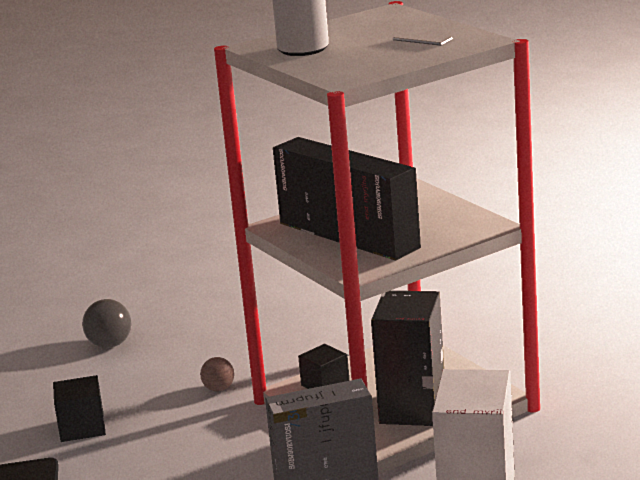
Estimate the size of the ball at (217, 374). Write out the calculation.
Physical size ≈ 3.8 cm
Edges: (217, 357), (217, 390)
Size in the image = 390 − 357 = 33 px
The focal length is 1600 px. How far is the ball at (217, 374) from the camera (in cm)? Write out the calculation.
Depth = focal length × physical size ÷ size in the image = 1600 × 3.8 ÷ 33 = 184.2 cm
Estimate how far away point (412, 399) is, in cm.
170.8
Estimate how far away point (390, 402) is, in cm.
171.5
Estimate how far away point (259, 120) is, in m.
2.738
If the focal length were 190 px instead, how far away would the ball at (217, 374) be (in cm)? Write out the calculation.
Depth = focal length × physical size ÷ size in the image = 190 × 3.8 ÷ 33 = 21.9 cm
